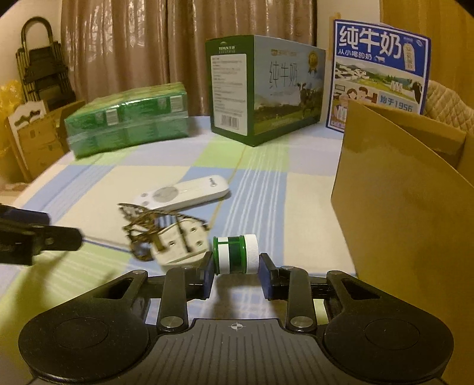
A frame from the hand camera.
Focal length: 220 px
### Thinking about the white remote near column 190, row 193, would the brown cardboard box near column 403, row 206 need to go farther away from the camera or closer to the camera to end up in the same spot?
Farther

### Looking at this image, is the white remote near column 190, row 193 placed to the right or the left of the brown cardboard box near column 403, row 206?
Left

